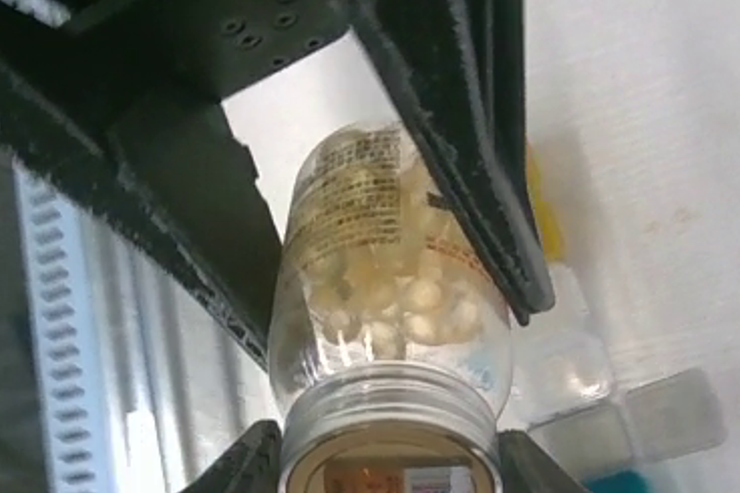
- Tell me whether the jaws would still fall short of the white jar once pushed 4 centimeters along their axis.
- No
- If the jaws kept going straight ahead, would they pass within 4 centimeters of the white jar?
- Yes
